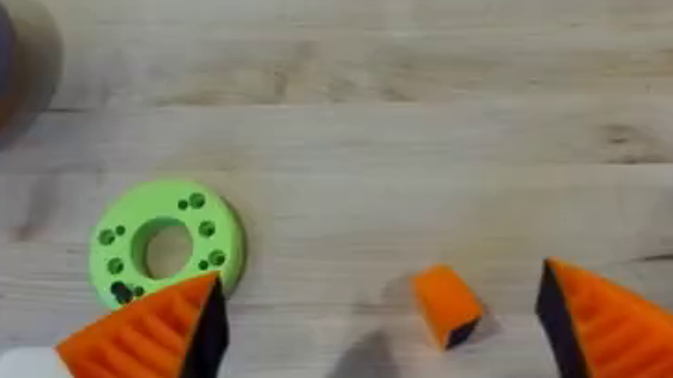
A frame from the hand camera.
At what distance from the camera does the surface at 32,121 appear? [m] Answer in JSON.
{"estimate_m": 0.465}
Find the distance between the green disc located at 165,243 and the camera. [m] Answer in JSON.
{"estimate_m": 0.425}
What's the z-distance of the surface at 434,84 from the camera? [m] Answer in JSON.
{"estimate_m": 0.441}
Using depth, how far is the surface at 662,134 from the green disc located at 165,243? [m] Answer in JSON.
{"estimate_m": 0.315}
The surface at 531,306: more than 0.2 m from the lens or not? Answer in JSON.
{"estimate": true}
How far does the camera sit from the surface at 358,277? [m] Answer in JSON.
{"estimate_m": 0.407}
What depth does the camera see the surface at 662,134 at? [m] Answer in JSON.
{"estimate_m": 0.412}
